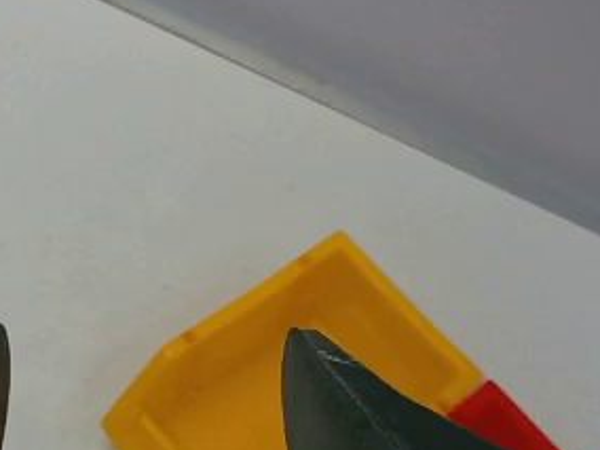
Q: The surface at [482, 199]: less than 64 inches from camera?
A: yes
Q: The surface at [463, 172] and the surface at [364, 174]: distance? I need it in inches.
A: 3.2 inches
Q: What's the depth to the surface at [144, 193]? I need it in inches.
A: 23.2 inches
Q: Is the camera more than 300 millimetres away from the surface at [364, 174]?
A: yes
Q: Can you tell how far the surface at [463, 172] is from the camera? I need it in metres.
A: 0.678 metres
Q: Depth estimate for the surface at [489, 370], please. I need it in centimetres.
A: 58.5 centimetres
